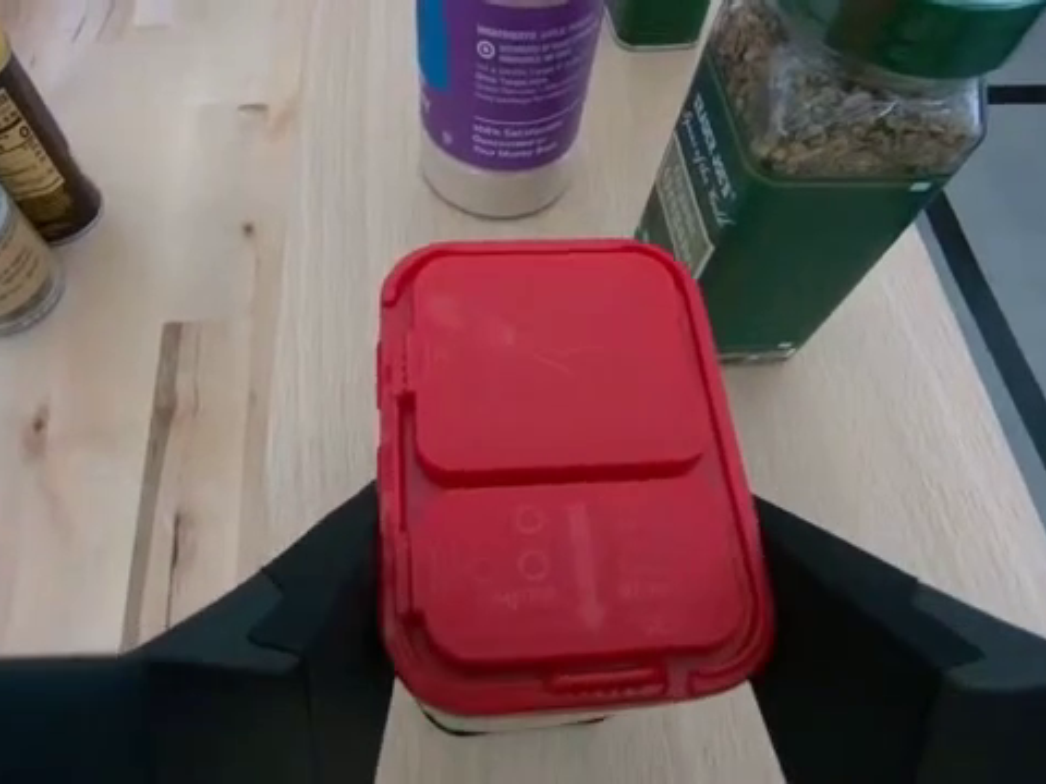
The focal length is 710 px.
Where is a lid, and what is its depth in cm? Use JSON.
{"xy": [578, 599], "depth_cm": 8.1}
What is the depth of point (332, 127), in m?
0.225
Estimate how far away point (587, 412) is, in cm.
9.2
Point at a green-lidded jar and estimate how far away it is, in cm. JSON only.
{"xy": [831, 118], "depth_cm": 11.9}
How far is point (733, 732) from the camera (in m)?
0.151
